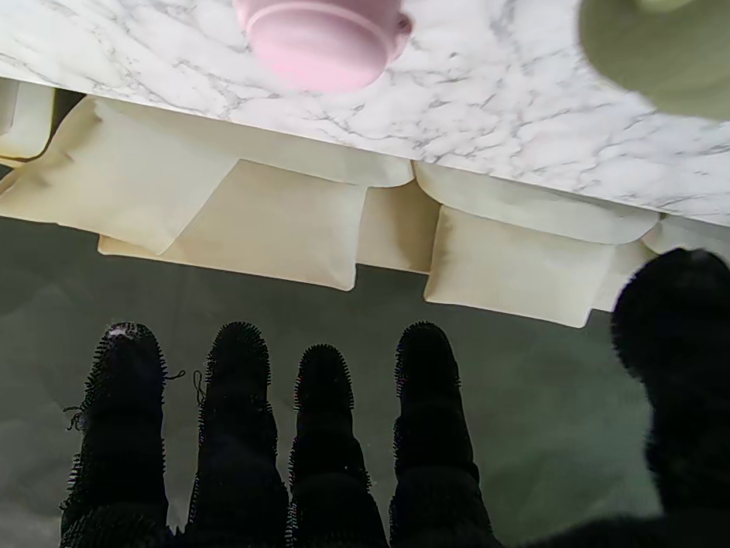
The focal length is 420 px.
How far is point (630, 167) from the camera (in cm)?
38.6
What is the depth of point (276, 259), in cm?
56.8
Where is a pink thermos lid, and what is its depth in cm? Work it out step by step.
Location: (326, 35)
Endpoints: (249, 41), (406, 41)
Apparent size = 406 − 249 = 157 px
Real size ≈ 6.5 cm
Depth = focal length × real size ÷ apparent size = 420 × 6.5 ÷ 157 = 17.4 cm
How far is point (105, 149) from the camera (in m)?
0.480
